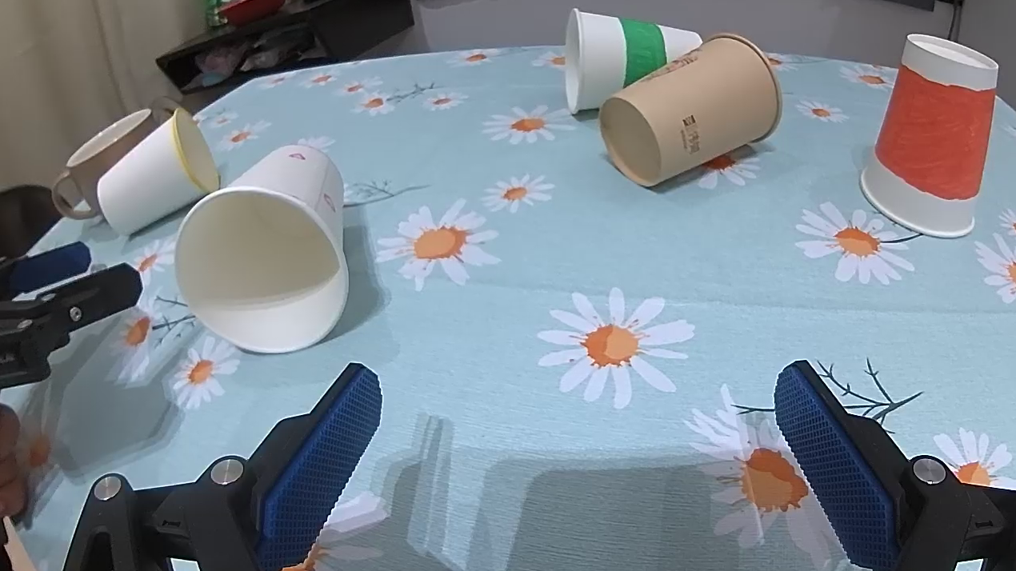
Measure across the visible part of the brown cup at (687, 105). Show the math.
Actual size ≈ 5.4 cm
Edge pixels: (670, 63), (710, 158)
Size in pixels = sqrt((710 - 670)^2 + (158 - 63)^2) = 103 px
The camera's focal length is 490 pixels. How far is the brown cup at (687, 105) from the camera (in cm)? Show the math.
Depth = focal length * actual size / size in pixels = 490 * 5.4 / 103 = 25.7 cm
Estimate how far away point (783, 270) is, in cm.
19.8
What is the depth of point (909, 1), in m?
0.761
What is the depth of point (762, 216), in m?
0.232
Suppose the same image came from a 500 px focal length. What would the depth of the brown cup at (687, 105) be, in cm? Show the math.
Depth = focal length * actual size / size in pixels = 500 * 5.4 / 103 = 26.2 cm
